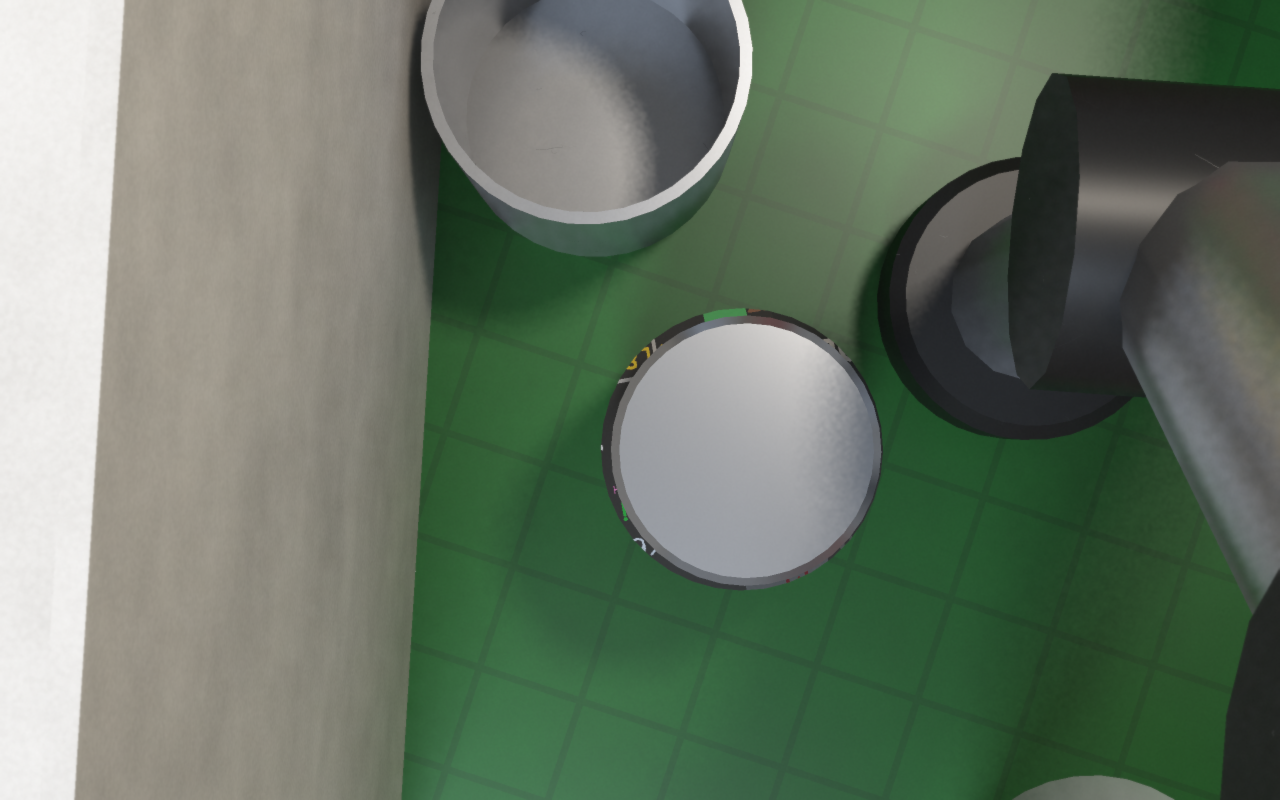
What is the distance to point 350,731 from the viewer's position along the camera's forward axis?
43.3cm

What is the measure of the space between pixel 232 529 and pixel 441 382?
0.253 m

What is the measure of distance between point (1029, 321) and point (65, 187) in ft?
0.655

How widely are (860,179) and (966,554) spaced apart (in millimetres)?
115

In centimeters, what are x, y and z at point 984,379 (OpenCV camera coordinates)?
(9.5, -0.6, 50.9)

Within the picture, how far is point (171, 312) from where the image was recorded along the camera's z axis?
247mm

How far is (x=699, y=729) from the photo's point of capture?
1.783 feet

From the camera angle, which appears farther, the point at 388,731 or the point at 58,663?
the point at 388,731

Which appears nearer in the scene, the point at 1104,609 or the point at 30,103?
the point at 30,103

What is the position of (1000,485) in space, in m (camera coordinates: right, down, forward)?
(0.106, 0.025, 0.544)

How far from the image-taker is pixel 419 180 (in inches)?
19.67

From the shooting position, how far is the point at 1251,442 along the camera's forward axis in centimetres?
25.6

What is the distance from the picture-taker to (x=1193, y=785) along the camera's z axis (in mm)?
543

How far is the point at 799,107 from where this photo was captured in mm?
545

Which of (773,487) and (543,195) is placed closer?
(773,487)

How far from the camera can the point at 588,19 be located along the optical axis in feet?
1.776

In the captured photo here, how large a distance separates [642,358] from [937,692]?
15.6 centimetres
